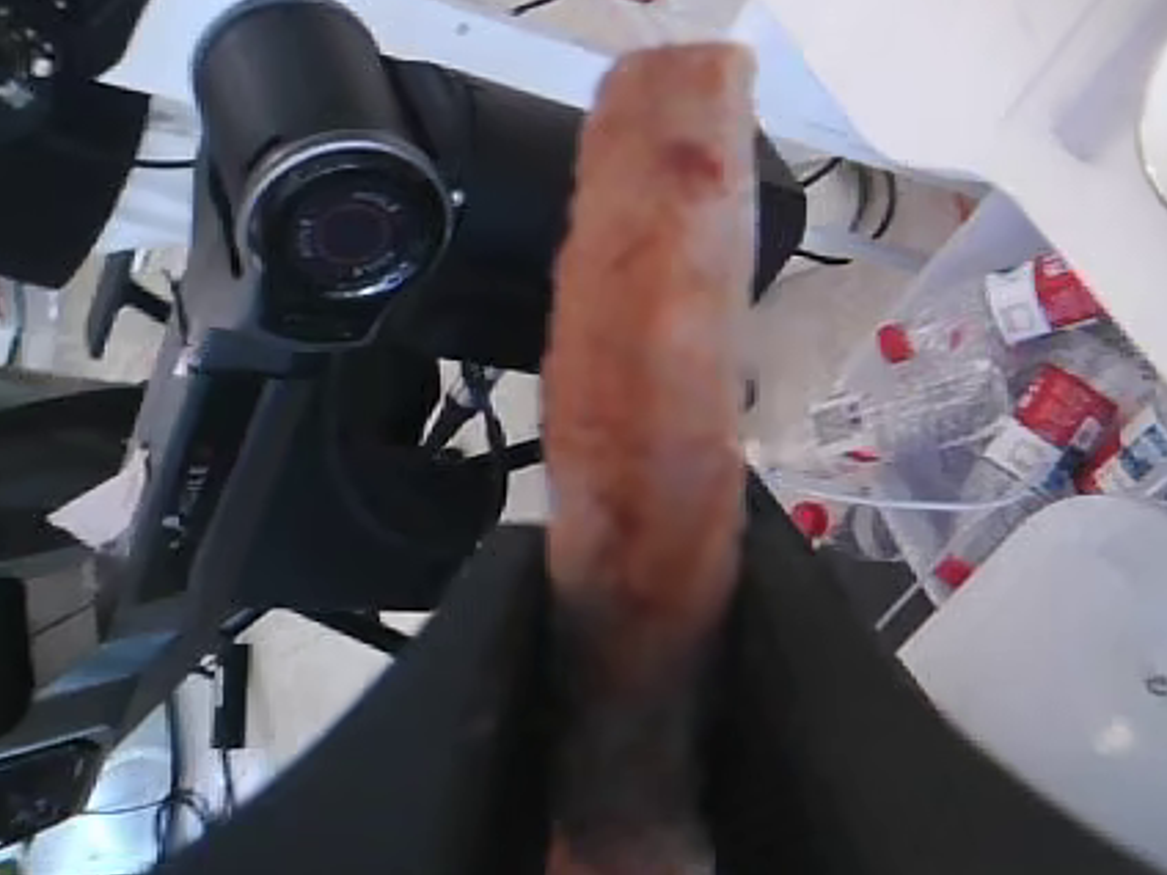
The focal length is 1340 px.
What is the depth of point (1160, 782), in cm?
55.5
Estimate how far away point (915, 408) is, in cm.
116.0
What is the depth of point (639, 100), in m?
0.115
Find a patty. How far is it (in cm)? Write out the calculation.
Position in the image: (645, 350)
Edge pixels: (551, 511), (743, 515)
Size in the image = sqrt((743 - 551)^2 + (515 - 511)^2) = 192 px
True size ≈ 1.5 cm
Depth = focal length * true size / size in the image = 1340 * 1.5 / 192 = 10.5 cm
